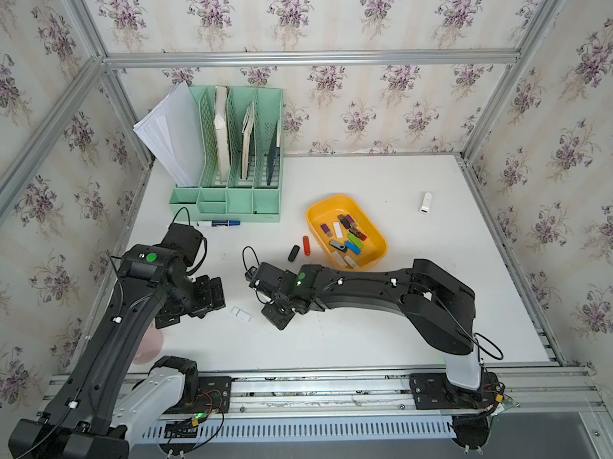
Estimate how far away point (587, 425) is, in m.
0.724
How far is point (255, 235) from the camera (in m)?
1.055
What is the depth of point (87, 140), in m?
0.930
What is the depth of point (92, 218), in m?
0.944
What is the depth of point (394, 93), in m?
1.098
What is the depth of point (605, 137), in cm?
75.1
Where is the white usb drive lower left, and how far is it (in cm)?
(243, 315), 86.0 cm
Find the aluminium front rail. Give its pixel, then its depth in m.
(576, 390), 0.784 m
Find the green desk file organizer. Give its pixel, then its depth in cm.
(241, 170), 112.6 cm
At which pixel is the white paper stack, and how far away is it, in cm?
(172, 130), 97.2 cm
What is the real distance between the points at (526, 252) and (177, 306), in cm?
96.7
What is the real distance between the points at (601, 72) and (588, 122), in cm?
11.0
